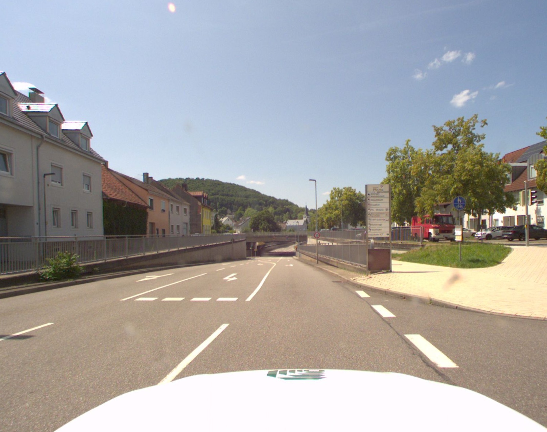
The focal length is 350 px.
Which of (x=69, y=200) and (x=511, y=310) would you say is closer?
(x=511, y=310)

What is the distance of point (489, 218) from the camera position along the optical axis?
46.2 meters

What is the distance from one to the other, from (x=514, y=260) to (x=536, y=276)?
4.60 metres

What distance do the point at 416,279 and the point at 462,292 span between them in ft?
9.20

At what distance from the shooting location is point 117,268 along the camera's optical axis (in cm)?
1955

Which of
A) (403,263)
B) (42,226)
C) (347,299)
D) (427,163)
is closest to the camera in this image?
(347,299)

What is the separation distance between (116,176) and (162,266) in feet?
69.0

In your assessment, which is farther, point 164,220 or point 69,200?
point 164,220

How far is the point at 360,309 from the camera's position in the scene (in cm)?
790

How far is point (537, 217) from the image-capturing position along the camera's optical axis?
122ft

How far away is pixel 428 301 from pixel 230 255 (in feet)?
168

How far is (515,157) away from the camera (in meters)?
48.2

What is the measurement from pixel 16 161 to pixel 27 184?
1.42 m

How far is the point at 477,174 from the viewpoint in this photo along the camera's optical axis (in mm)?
22172

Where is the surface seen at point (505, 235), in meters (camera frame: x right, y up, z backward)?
(21.54, -1.83, -31.61)

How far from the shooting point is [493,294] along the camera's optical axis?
27.3ft

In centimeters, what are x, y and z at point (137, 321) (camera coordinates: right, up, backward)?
(-260, -204, -689)

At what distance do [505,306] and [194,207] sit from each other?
231 ft

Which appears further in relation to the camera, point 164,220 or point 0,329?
point 164,220

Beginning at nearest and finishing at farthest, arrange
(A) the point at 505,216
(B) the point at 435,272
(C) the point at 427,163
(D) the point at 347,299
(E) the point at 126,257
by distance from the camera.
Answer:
(D) the point at 347,299
(B) the point at 435,272
(E) the point at 126,257
(C) the point at 427,163
(A) the point at 505,216

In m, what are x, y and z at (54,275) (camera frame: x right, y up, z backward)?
(-8.30, -2.30, -13.84)

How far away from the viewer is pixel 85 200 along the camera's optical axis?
93.1 ft

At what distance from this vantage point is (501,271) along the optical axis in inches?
482
